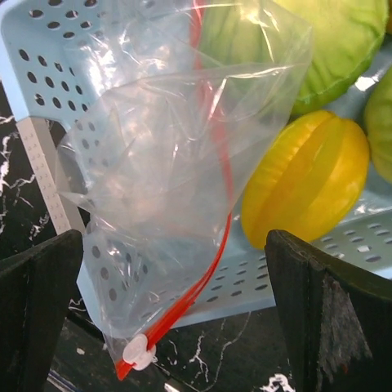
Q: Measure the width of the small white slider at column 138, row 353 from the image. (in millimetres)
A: 15 millimetres
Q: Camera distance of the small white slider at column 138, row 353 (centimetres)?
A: 16.3 centimetres
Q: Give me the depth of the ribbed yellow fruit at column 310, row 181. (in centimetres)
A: 18.7 centimetres
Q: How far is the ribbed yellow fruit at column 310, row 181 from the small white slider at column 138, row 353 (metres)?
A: 0.134 metres
